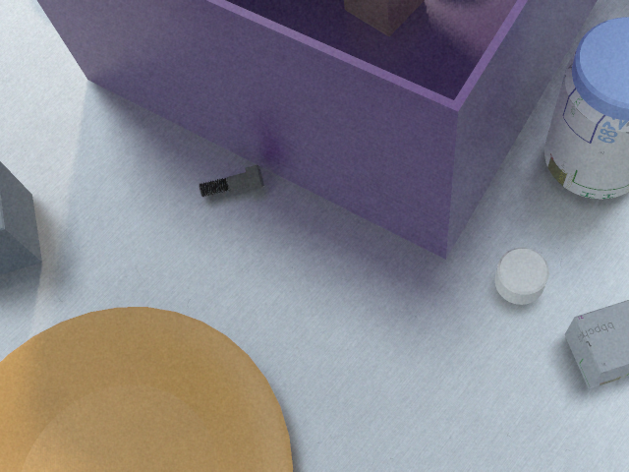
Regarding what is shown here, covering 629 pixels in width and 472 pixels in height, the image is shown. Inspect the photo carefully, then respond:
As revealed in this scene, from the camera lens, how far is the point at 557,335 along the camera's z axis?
18.55 inches

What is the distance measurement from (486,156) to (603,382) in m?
0.147

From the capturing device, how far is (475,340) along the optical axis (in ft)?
1.562

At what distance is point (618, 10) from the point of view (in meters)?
0.565

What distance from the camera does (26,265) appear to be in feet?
1.741

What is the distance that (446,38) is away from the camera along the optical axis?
56.8 cm

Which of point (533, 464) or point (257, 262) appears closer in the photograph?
point (533, 464)

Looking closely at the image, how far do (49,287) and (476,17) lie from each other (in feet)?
1.164

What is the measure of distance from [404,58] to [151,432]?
30.8 cm

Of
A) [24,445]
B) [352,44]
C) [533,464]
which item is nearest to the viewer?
[533,464]

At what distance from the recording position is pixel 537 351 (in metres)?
0.469

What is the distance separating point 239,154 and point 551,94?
0.728ft

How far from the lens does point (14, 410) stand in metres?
0.482

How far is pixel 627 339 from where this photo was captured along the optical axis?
430mm

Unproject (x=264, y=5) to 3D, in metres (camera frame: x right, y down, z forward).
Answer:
(-0.038, -0.175, 0.600)

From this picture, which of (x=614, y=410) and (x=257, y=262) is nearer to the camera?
(x=614, y=410)

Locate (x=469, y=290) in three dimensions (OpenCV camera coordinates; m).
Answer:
(0.097, 0.034, 0.490)
